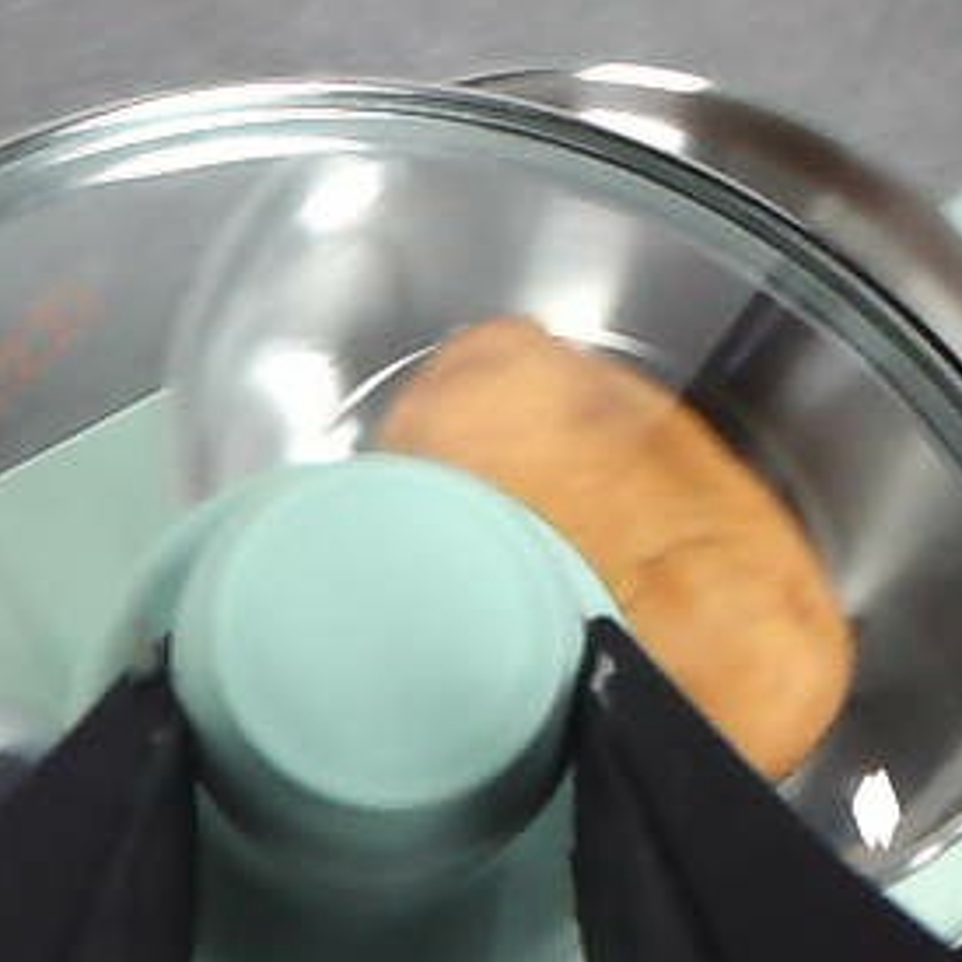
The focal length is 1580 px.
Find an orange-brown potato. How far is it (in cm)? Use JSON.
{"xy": [711, 564], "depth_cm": 18.0}
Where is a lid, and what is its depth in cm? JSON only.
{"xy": [260, 372], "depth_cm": 18.0}
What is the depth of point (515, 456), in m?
0.184
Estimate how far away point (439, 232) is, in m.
0.179
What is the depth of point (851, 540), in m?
0.173
